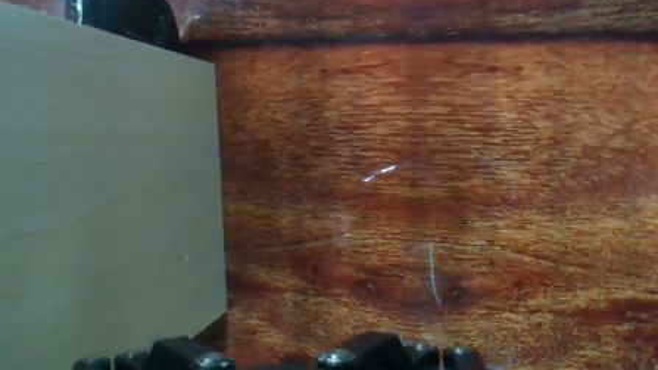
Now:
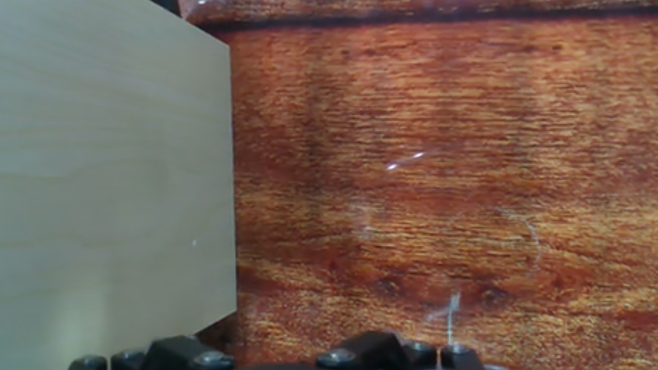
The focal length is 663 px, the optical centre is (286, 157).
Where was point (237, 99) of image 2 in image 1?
[223, 114]
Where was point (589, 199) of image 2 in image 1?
[546, 208]
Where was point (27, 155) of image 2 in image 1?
[40, 214]
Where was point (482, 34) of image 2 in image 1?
[449, 55]
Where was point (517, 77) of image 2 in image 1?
[482, 95]
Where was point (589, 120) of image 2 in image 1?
[547, 135]
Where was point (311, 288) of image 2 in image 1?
[295, 289]
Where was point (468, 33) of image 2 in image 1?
[437, 54]
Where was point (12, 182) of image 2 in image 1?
[29, 240]
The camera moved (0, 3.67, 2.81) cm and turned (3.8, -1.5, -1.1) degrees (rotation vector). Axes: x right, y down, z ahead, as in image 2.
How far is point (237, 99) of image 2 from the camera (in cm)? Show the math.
Same point in image 1: (223, 114)
Lens distortion: small
With the camera's turn undone = (223, 114) rotated by (-3.8, 1.5, 1.1) degrees = (241, 157)
Shift in y = 157 - 99 = 58 px
Pixels from centre = 157 - 157 = 0 px
Depth = (focal length * move down - pixels from centre * move ahead) / shift = (663 * 3.67 - 0 * 2.81) / 58 = (2433.21 - 0) / 58 = 2433.21 / 58 = 42.0 cm
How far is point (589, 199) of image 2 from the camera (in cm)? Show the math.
Same point in image 1: (546, 208)
Lens distortion: small
With the camera's turn undone = (546, 208) rotated by (-3.8, 1.5, 1.1) degrees = (567, 259)
Shift in y = 259 - 199 = 60 px
Pixels from centre = 259 - 157 = 102 px
Depth = (focal length * move down - pixels from centre * move ahead) / shift = (663 * 3.67 - 102 * 2.81) / 60 = (2433.21 - 286.62) / 60 = 2146.59 / 60 = 35.8 cm
